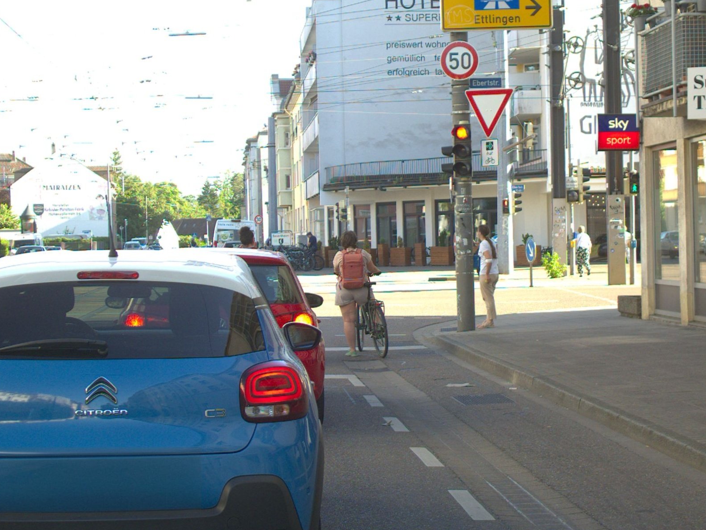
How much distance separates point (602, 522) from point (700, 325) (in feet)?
43.5

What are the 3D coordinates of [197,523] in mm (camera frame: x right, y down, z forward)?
(-571, 943, 5581)

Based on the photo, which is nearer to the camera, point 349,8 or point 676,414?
point 676,414

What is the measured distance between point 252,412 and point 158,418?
0.35m

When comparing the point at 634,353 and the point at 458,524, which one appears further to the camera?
the point at 634,353

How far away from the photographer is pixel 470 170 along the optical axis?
7441 cm

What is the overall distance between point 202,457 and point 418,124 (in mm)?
69055

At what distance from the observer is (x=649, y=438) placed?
11.2 meters

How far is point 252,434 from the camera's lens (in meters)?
5.66

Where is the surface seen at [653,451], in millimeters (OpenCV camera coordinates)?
(2145, 1320, 10902)

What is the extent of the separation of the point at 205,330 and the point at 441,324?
20850mm

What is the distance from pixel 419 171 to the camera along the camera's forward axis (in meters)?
74.1

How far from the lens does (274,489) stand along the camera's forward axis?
557cm

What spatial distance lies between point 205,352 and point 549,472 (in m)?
4.95

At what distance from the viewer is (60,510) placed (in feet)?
18.2

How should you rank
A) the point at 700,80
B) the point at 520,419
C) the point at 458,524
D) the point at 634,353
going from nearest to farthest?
the point at 458,524 → the point at 520,419 → the point at 634,353 → the point at 700,80

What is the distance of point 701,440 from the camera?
10.5 m

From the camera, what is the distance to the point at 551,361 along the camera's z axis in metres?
17.0

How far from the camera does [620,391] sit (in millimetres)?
13808

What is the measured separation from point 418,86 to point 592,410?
61.8m

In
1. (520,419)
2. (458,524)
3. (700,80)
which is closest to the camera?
(458,524)

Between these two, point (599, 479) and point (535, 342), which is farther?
point (535, 342)

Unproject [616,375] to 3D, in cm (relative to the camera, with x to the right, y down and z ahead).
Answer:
(261, 109, 1510)
